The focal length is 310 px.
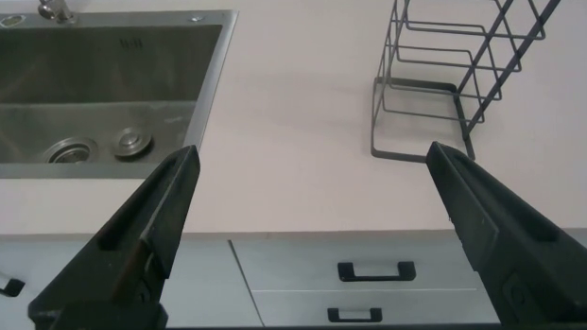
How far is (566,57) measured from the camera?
546 millimetres

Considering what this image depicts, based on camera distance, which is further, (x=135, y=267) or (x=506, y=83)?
(x=506, y=83)

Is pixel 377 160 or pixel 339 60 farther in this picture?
pixel 339 60

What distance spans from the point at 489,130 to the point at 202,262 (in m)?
0.424

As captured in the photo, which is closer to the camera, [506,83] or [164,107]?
[506,83]

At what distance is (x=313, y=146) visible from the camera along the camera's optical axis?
394 millimetres

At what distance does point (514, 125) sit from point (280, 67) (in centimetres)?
35.5

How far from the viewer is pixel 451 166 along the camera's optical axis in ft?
0.364

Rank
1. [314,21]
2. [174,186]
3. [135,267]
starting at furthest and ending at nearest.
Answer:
[314,21] > [174,186] > [135,267]

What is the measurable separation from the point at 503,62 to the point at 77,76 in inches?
33.68

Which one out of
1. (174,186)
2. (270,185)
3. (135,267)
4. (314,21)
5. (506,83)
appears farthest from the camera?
(314,21)

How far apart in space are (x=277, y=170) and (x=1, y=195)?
1.040ft

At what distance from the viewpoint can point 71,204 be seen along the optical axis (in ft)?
1.106

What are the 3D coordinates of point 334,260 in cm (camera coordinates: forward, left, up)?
(40.1, -5.3, -12.5)

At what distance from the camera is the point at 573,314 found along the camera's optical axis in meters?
0.062

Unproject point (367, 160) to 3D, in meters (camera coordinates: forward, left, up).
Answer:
(0.379, -0.091, 0.006)

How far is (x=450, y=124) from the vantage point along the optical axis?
420 millimetres

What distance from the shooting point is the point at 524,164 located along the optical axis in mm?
380

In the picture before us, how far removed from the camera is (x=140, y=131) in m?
0.652

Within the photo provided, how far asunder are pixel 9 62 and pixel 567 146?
1029 millimetres

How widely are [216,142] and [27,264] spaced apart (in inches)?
11.70

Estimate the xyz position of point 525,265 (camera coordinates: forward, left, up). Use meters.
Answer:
(0.075, -0.058, -0.025)

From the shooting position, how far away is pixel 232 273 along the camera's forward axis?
435 millimetres
